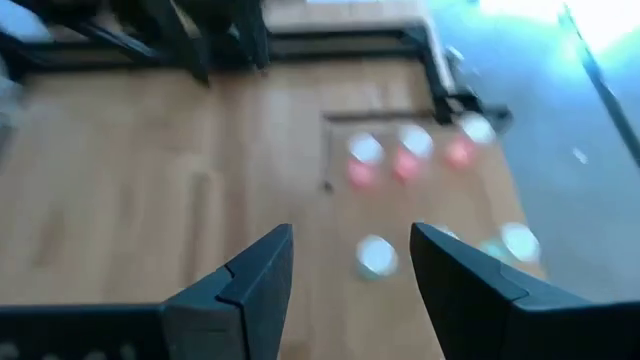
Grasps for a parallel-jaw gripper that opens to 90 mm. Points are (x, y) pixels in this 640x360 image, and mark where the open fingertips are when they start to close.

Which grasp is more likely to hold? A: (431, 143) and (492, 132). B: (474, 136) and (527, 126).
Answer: A

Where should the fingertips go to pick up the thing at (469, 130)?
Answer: [[433, 137], [497, 149]]

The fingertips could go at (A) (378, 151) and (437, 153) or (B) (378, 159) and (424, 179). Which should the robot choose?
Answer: A

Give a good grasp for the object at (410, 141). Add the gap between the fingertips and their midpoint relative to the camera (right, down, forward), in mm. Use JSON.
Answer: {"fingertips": [[386, 145], [430, 167]], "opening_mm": 49, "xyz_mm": [82, -24, 323]}

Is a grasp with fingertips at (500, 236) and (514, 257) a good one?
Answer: No

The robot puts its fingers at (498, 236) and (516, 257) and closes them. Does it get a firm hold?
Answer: No

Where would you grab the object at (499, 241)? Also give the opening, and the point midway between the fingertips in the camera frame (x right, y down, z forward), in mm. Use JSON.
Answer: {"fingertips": [[488, 224], [519, 276]], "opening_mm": 49, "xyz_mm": [155, 61, 283]}

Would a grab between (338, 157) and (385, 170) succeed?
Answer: Yes

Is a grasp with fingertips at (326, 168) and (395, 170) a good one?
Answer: Yes

